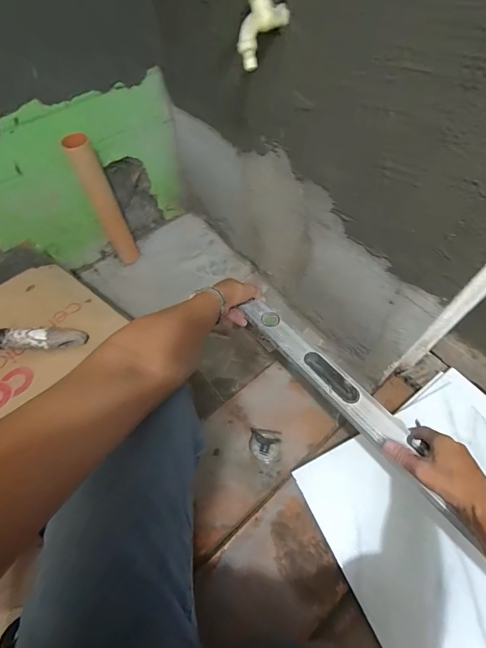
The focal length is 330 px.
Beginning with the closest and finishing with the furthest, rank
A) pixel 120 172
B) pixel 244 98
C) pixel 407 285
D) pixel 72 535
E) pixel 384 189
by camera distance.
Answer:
pixel 72 535, pixel 384 189, pixel 407 285, pixel 244 98, pixel 120 172

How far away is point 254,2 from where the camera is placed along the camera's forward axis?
0.417 meters

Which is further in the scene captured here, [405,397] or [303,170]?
[405,397]

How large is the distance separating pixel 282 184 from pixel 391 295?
288mm

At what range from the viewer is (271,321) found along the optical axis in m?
0.624

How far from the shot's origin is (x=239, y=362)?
0.809m

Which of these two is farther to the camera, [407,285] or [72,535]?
[407,285]

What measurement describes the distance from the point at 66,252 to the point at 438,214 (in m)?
0.838

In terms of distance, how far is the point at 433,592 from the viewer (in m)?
0.534

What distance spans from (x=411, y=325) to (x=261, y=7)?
1.646 ft

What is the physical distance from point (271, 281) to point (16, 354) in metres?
0.590

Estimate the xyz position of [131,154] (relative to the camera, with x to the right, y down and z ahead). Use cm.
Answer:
(-27.9, -42.7, 82.8)

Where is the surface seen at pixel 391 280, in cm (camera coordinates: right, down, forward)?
(24.3, -7.0, 53.9)

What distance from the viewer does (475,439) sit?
63.5 cm

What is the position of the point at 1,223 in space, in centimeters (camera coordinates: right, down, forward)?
(-54.3, -22.5, 74.1)

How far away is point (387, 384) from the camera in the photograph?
74.1 cm

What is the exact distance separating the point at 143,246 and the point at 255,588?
2.845 feet

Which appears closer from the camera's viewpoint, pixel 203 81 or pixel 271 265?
pixel 203 81

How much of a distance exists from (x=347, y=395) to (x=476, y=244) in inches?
10.77

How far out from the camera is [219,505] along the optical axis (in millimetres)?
634

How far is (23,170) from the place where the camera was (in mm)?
701

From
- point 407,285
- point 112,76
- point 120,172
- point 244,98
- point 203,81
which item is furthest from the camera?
point 120,172

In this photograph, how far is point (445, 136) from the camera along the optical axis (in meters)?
0.361
